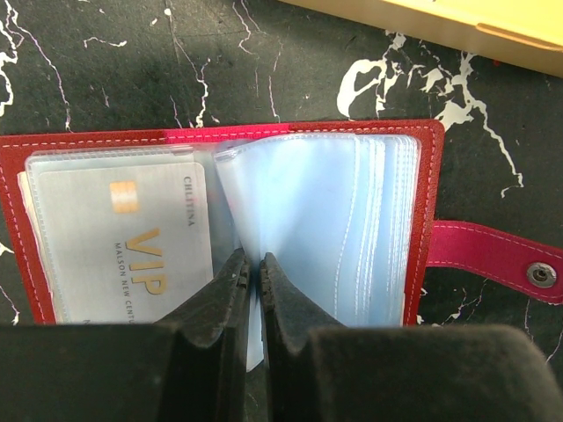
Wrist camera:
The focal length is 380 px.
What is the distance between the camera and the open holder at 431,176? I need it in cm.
15 cm
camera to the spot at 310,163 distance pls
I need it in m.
0.14 m
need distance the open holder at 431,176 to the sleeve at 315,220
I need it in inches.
2 in
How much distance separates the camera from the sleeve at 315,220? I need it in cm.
14 cm
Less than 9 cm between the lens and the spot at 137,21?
no
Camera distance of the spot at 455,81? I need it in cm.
14 cm
